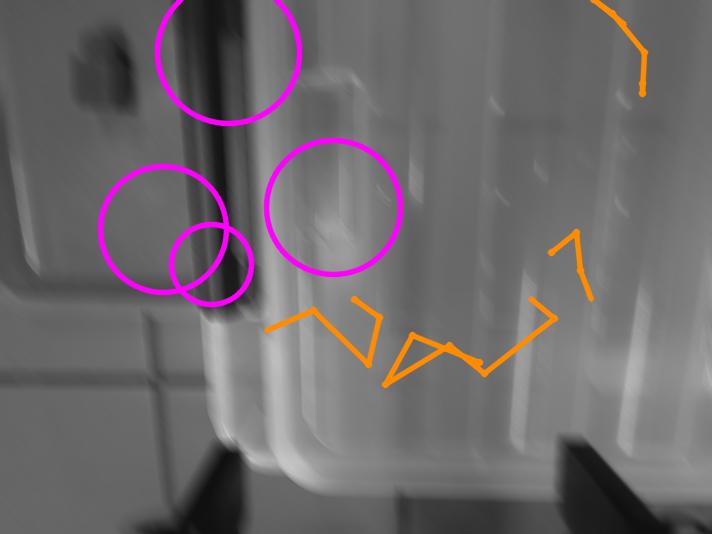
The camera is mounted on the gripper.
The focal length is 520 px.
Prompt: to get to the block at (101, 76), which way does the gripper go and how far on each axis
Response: left 212 millimeters, up 178 millimeters, forward 256 millimeters

